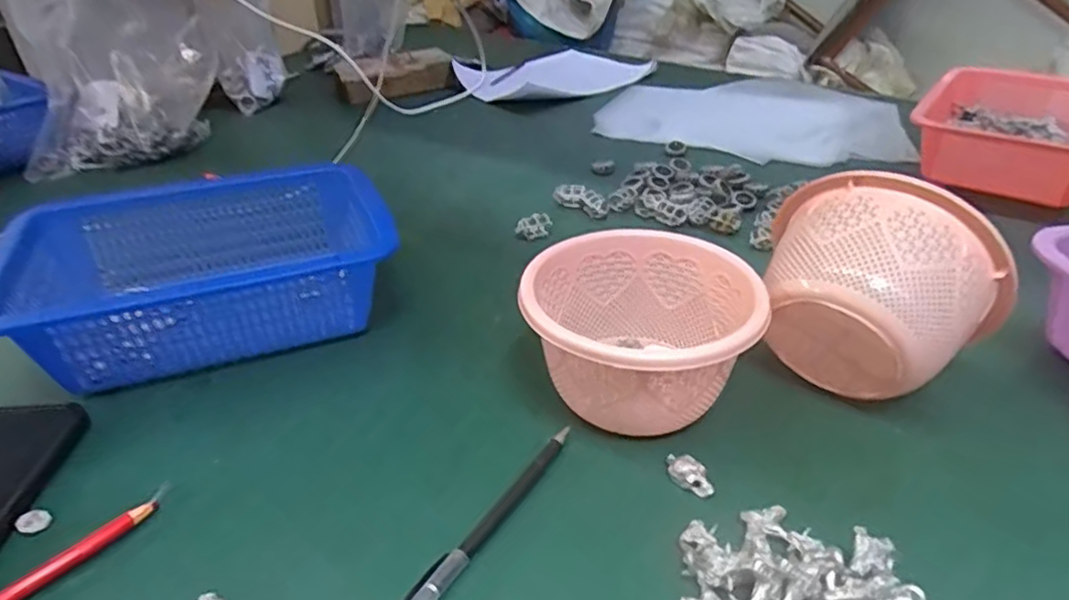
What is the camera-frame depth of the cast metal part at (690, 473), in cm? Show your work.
Edges: (666, 457), (714, 493)
True size parallel to the image plane: about 3.5 cm
Apparent size = sqrt((714 - 666)^2 + (493 - 457)^2) = 60 px
Focal length: about 660 px
Depth = focal length * true size / apparent size = 660 * 3.5 / 60 = 38.5 cm
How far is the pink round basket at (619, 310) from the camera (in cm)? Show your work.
Edges: (520, 313), (771, 313)
True size parallel to the image plane: about 16.4 cm
Apparent size = 771 - 520 = 251 px
Depth = focal length * true size / apparent size = 660 * 16.4 / 251 = 43.1 cm
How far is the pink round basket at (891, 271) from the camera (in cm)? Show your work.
Edges: (763, 279), (1018, 279)
True size parallel to the image plane: about 16.4 cm
Apparent size = 1018 - 763 = 255 px
Depth = focal length * true size / apparent size = 660 * 16.4 / 255 = 42.4 cm
